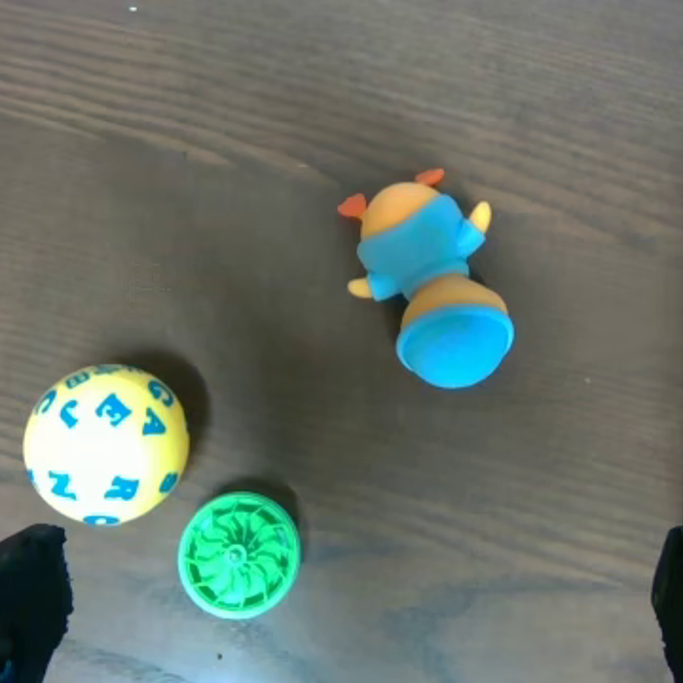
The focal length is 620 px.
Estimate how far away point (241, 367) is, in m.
0.309
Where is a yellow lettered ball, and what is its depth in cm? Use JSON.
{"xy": [107, 433], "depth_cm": 23.5}
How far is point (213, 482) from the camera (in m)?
0.292
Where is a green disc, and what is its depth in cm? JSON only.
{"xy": [238, 558], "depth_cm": 25.8}
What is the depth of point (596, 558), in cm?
29.6
